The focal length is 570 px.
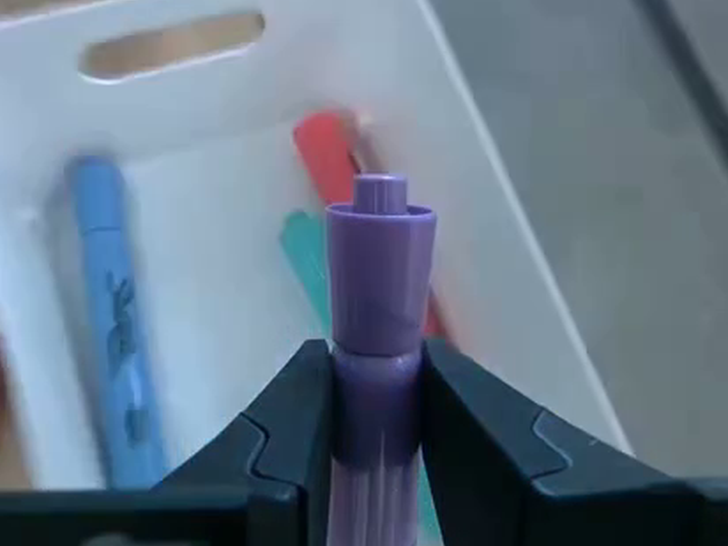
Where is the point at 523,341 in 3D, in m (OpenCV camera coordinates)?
(0.046, 0.020, 0.172)

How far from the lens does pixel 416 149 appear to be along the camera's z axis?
200 mm

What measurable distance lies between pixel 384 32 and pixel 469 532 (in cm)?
15.0

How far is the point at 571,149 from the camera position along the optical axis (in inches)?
11.76

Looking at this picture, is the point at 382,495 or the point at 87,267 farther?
the point at 87,267

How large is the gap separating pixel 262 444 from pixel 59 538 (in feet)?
0.113

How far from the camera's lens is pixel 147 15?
0.153 m

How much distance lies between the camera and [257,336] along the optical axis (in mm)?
211

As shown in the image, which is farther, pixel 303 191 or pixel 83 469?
pixel 303 191

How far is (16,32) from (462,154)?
126 millimetres

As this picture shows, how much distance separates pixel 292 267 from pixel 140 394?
7.0 cm

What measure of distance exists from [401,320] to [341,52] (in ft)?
0.417

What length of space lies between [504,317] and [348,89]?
9.5 centimetres

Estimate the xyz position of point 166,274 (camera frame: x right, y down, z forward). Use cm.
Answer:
(-7.3, 0.1, 20.9)

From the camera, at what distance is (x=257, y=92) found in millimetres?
195

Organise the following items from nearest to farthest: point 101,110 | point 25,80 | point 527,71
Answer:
1. point 25,80
2. point 101,110
3. point 527,71

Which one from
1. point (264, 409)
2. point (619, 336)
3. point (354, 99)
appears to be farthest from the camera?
point (619, 336)

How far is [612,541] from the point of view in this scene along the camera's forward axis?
0.049 metres

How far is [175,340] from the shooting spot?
205mm

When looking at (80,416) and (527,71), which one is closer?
(80,416)

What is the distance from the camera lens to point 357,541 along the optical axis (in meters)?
0.097

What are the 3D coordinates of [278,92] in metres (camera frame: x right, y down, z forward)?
(-0.030, -0.062, 0.198)

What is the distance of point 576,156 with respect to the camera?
0.299 metres
